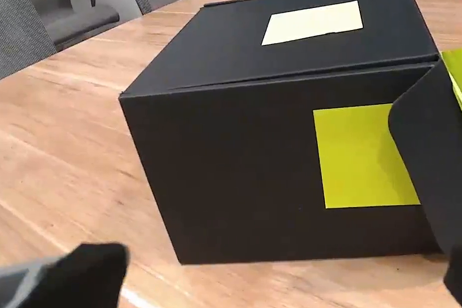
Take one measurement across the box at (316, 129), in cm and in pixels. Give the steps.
True span ≈ 21.7 cm
Endpoints: (138, 155), (460, 109)
Apparent span = √((460 - 138)² + (155 - 109)²) = 325 px
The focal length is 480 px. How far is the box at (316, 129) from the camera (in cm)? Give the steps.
Distance from the camera = focal length × true span / apparent span = 480 × 21.7 / 325 = 32.0 cm
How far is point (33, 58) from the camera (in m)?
1.031
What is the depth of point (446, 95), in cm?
28.8
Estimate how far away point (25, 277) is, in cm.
8.2
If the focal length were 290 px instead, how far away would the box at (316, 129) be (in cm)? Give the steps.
Distance from the camera = focal length × true span / apparent span = 290 × 21.7 / 325 = 19.4 cm
